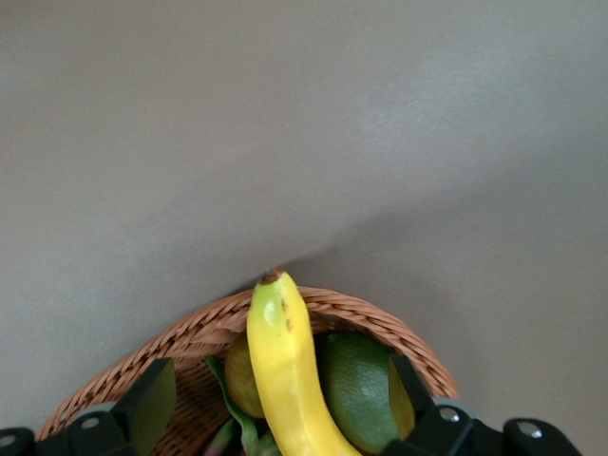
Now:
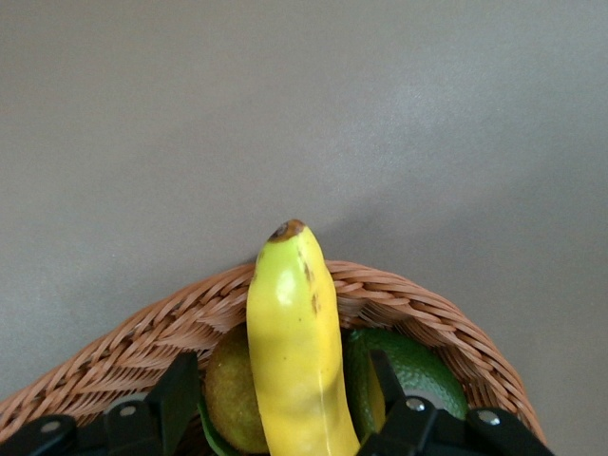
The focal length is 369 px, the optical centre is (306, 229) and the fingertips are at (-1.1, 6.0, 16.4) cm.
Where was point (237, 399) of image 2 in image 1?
[245, 381]
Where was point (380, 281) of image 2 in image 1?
[345, 303]
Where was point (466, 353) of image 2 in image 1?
[408, 355]
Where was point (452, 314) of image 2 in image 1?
[398, 327]
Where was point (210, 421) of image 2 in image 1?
[229, 394]
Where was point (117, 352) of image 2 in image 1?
[165, 348]
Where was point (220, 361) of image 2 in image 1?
[234, 354]
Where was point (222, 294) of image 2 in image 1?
[234, 310]
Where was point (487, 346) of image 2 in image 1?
[424, 350]
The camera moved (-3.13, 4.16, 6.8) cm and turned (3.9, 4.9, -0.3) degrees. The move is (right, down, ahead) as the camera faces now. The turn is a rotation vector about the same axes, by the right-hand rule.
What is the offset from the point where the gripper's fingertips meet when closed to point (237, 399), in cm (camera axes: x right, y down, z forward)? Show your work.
Match in image 1: (245, 381)
Lens distortion: small
Corrected for the turn = (245, 381) rotated by (-3.9, -4.9, 0.3) degrees = (209, 414)
Parallax in x = 209 - 237 = -28 px
Pixels from centre = 209 - 306 = -97 px
Depth = (focal length * move right - pixels from centre * move ahead) / parallax = (369 * (-3.13) - (-97) * 6.8) / (-28) = (-1154.97 - (-659.6)) / (-28) = -495.37 / (-28) = 17.7 cm
Right of the camera = (x - centre x) * depth / focal length = (237 - 306) * 17.7 / 369 = -3.3 cm
Down from the camera = (y - centre y) * depth / focal length = (399 - 229) * 17.7 / 369 = 8.2 cm
Offset = (right, down, depth) - fingertips = (-3.3, 8.2, 17.7) - (-1.1, 6.0, 16.4) = (-2.2, 2.2, 1.3) cm
Between the fingers? no
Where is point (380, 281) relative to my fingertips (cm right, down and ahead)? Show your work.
Match in image 1: (345, 303)
Lens distortion: small
Corrected for the turn = (345, 303) rotated by (-3.9, -4.9, 0.3) degrees = (313, 329)
Parallax in x = 313 - 380 = -67 px
Pixels from centre = 313 - 306 = 7 px
Depth = (focal length * move right - pixels from centre * move ahead) / parallax = (369 * (-3.13) - 7 * 6.8) / (-67) = (-1154.97 - 47.6) / (-67) = -1202.57 / (-67) = 17.9 cm
Right of the camera = (x - centre x) * depth / focal length = (380 - 306) * 17.9 / 369 = 3.6 cm
Down from the camera = (y - centre y) * depth / focal length = (281 - 229) * 17.9 / 369 = 2.5 cm
Offset = (right, down, depth) - fingertips = (3.6, 2.5, 17.9) - (-1.1, 6.0, 16.4) = (4.7, -3.5, 1.5) cm
Between the fingers? no
